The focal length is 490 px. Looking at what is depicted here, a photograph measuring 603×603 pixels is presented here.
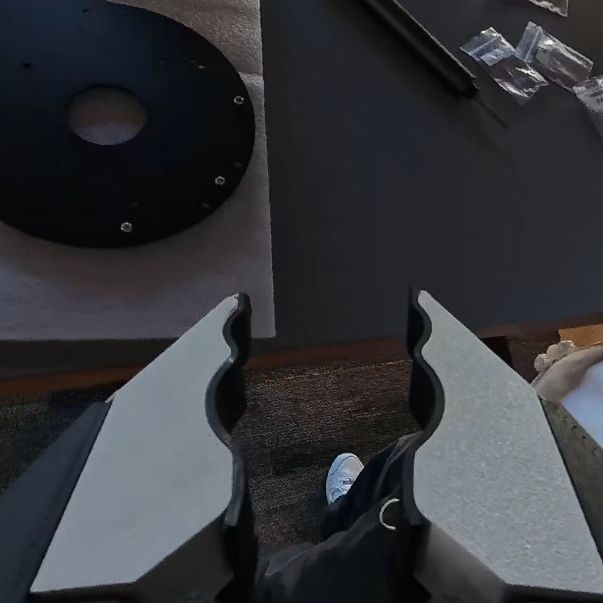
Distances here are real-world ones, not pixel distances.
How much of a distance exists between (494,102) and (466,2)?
9.3 centimetres

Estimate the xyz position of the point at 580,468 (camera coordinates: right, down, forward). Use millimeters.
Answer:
(45, 27, 74)

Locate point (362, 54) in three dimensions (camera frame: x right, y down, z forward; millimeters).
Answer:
(43, -167, 350)

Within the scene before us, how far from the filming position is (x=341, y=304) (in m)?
0.276

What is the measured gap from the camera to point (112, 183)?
0.879 feet

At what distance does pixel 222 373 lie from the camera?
0.331 feet

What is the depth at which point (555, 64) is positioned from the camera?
381 mm

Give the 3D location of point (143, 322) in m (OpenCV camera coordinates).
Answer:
(-0.079, 0.012, 0.252)

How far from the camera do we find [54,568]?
2.54 inches

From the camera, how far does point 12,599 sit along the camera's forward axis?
0.061 m

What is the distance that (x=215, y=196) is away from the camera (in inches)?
10.80

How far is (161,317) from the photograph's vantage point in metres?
0.254

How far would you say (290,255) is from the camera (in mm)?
283
